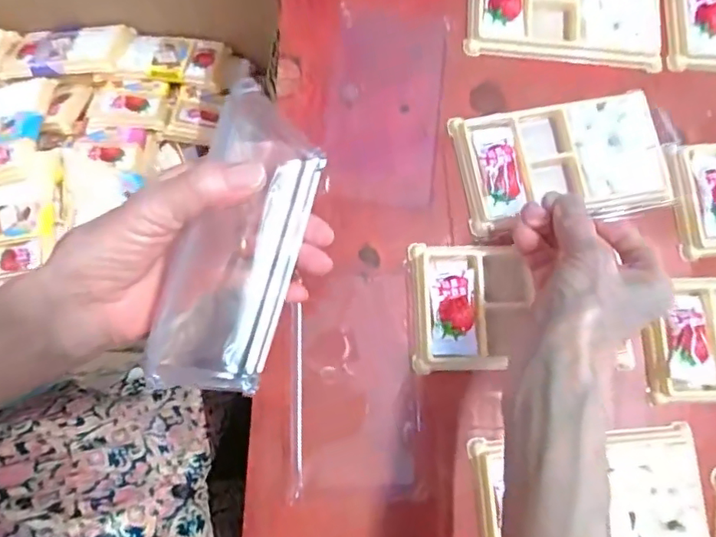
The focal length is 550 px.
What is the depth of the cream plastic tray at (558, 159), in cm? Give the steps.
Endpoints: (461, 180), (661, 146)
Actual size ≈ 13.4 cm
Size in the image = √((661 − 461)² + (180 − 146)²) = 203 px
Depth = focal length × actual size ÷ size in the image = 550 × 13.4 ÷ 203 = 36.3 cm
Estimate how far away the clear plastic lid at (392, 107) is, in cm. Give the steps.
Endpoints: (392, 13), (373, 203)
Actual size ≈ 13.0 cm
Size in the image = √((392 − 373)² + (203 − 13)²) = 191 px
Depth = focal length × actual size ÷ size in the image = 550 × 13.0 ÷ 191 = 37.4 cm
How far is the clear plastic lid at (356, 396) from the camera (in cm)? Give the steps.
Endpoints: (362, 267), (361, 488)
Actual size ≈ 13.6 cm
Size in the image = √((362 − 361)² + (488 − 267)²) = 221 px
Depth = focal length × actual size ÷ size in the image = 550 × 13.6 ÷ 221 = 33.8 cm
